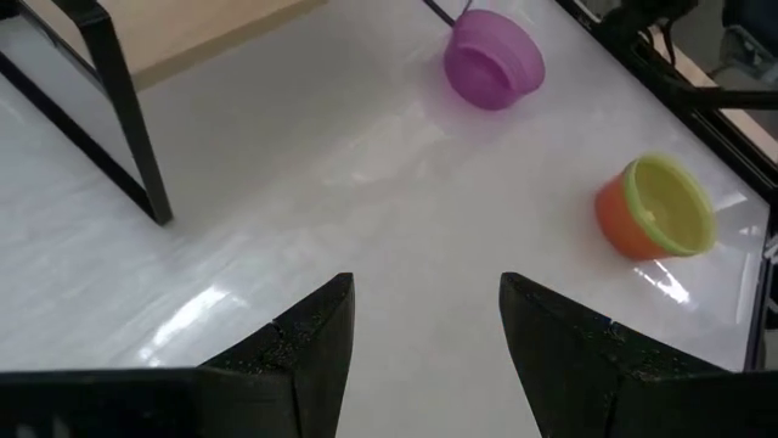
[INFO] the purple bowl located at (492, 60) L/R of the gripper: right
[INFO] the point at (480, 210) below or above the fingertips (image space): above
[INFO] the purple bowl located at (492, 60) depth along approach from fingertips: 410 mm
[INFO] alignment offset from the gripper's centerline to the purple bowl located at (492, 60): right by 108 mm / up by 78 mm
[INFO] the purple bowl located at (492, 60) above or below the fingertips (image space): above
